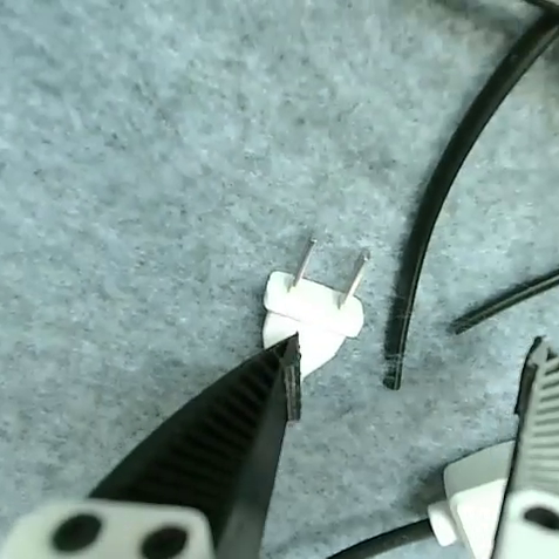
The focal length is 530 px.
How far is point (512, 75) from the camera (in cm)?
10.7
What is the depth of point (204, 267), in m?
0.129
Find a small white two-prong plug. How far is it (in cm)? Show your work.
Position in the image: (313, 314)
Opposite edges: (266, 315), (364, 319)
Size in the image = sqrt((364 - 266)^2 + (319 - 315)^2) = 98 px
True size ≈ 2.4 cm
Distance = focal length * true size / size in the image = 530 * 2.4 / 98 = 13.0 cm
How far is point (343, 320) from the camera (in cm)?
13.1
